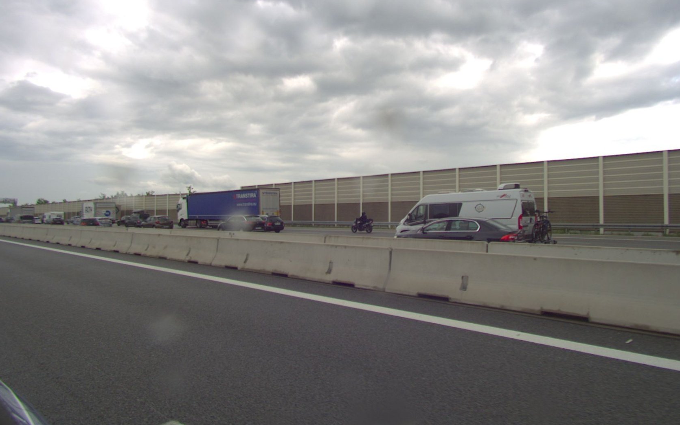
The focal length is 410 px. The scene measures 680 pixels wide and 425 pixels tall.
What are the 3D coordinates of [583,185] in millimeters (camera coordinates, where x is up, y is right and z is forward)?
(2083, 19446, 32147)

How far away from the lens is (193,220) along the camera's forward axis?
4703 centimetres

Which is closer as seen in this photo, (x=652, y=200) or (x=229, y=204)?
(x=652, y=200)

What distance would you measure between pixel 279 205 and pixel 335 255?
3200 centimetres

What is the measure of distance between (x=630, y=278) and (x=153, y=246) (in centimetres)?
1370

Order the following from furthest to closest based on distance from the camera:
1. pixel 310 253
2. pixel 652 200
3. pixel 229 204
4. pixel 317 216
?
pixel 317 216, pixel 229 204, pixel 652 200, pixel 310 253

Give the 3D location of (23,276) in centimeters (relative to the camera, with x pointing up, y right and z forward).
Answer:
(-158, -807, 1047)

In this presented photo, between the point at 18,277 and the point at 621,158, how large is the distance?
36008mm

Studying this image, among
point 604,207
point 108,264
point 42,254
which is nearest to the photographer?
point 108,264

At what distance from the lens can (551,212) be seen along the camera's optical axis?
15716 mm

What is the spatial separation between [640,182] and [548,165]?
6487mm

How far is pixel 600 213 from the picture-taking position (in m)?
31.3

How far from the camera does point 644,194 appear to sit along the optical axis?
29.3m

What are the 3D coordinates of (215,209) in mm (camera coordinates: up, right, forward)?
(334, -13445, 43920)

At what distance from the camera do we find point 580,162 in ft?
106

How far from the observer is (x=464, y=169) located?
38.9 meters

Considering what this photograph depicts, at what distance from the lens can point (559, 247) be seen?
31.3ft

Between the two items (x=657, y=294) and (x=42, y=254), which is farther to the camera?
(x=42, y=254)

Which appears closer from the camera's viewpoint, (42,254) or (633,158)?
(42,254)

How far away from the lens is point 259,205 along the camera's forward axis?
3879 cm

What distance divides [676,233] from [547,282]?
30.0 m

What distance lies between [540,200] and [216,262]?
500 inches

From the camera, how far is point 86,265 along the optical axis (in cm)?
1257
